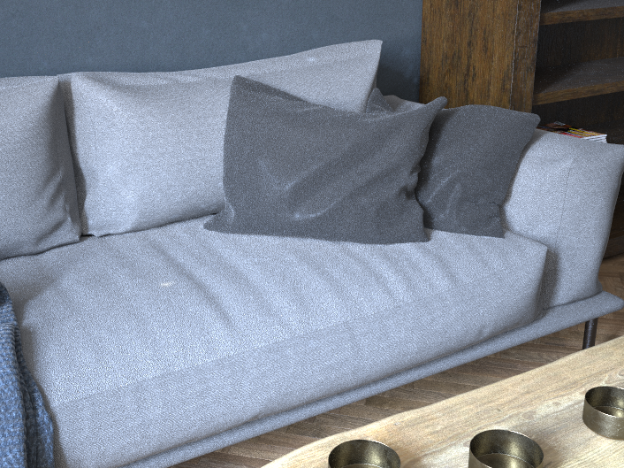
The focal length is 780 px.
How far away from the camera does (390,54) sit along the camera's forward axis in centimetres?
251

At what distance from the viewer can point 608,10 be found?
241 cm

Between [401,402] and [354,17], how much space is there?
118 cm

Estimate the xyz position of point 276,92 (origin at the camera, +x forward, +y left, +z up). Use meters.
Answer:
(1.90, 0.09, 0.34)

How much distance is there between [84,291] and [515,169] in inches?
40.7

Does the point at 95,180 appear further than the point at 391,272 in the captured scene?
Yes

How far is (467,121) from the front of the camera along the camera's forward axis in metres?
1.87

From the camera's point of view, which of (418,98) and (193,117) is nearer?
(193,117)

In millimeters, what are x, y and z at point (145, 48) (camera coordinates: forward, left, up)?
(2082, 448, 500)

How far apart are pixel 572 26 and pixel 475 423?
2294mm

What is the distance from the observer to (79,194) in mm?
1877

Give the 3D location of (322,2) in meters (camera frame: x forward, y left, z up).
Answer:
(2.33, -0.03, 0.69)

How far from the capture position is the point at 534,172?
6.04 feet

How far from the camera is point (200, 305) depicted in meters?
1.49

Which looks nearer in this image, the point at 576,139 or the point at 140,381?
the point at 140,381

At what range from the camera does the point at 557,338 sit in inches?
87.7

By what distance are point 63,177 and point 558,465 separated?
51.0 inches

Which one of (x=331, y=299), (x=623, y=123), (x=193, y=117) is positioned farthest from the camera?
(x=623, y=123)

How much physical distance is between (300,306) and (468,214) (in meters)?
0.51

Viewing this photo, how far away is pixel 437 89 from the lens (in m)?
2.52

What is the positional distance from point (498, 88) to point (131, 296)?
130 centimetres

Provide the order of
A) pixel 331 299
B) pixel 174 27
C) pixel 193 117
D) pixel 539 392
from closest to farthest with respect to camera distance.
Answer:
pixel 539 392, pixel 331 299, pixel 193 117, pixel 174 27

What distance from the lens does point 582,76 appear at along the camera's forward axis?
263cm
